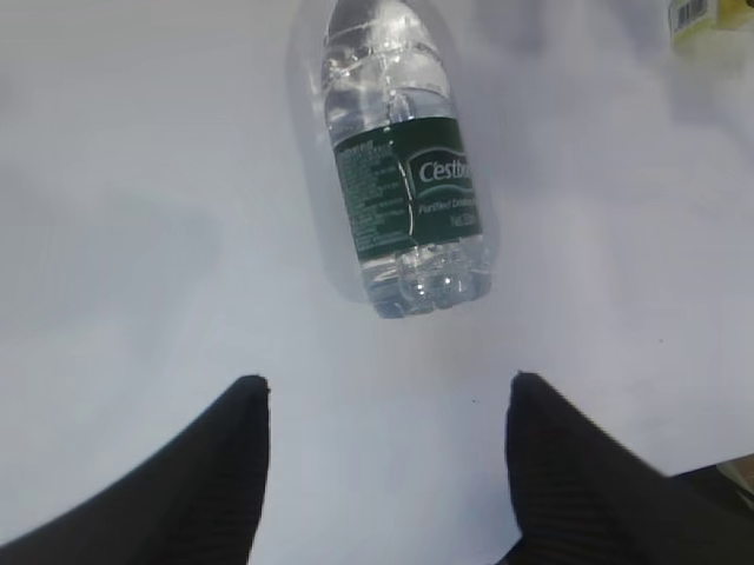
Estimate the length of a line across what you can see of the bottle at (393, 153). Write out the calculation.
True size ≈ 5.6 cm
Edge pixels: (337, 167), (460, 138)
Size in the image = √((460 - 337)² + (167 - 138)²) = 126 px
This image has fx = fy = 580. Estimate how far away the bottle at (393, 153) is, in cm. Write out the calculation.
Depth = focal length · true size / size in the image = 580 · 5.6 / 126 = 25.8 cm
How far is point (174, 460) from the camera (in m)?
0.084
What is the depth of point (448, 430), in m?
0.301
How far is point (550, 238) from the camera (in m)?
0.304
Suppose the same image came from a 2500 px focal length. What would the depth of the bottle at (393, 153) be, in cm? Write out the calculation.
Depth = focal length · true size / size in the image = 2500 · 5.6 / 126 = 111.1 cm
